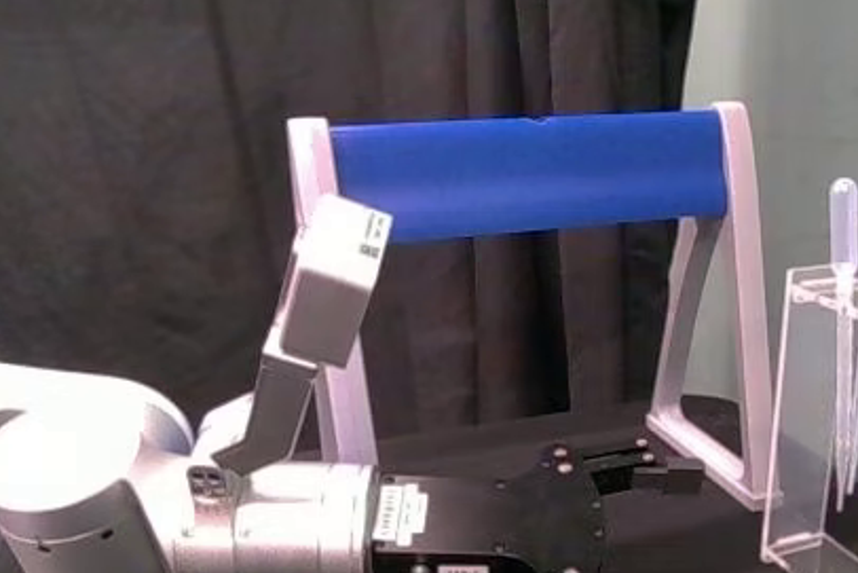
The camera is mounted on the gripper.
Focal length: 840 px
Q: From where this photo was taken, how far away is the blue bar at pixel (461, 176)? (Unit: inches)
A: approximately 20in
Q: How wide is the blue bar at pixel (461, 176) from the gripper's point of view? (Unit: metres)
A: approximately 0.07m
